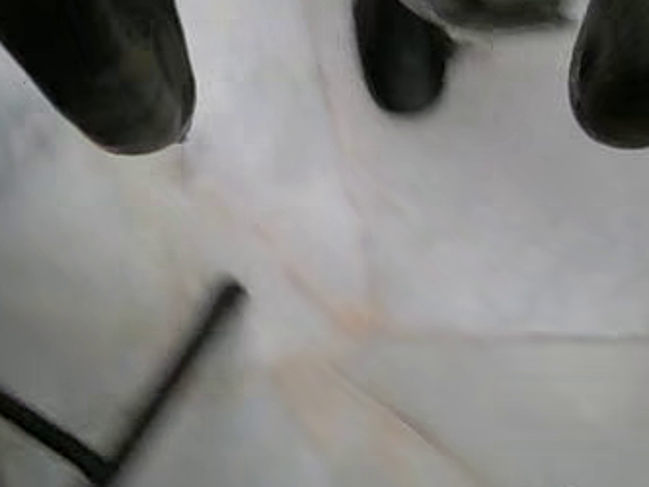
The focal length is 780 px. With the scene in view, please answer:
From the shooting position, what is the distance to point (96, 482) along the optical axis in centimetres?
49.5

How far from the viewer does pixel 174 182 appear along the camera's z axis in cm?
57.4

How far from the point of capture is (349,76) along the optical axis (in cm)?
57.6

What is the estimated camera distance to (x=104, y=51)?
71 mm

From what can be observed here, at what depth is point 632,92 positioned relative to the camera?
0.084 m

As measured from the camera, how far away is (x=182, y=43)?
0.321 feet

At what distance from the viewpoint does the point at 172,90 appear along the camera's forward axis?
3.62 inches
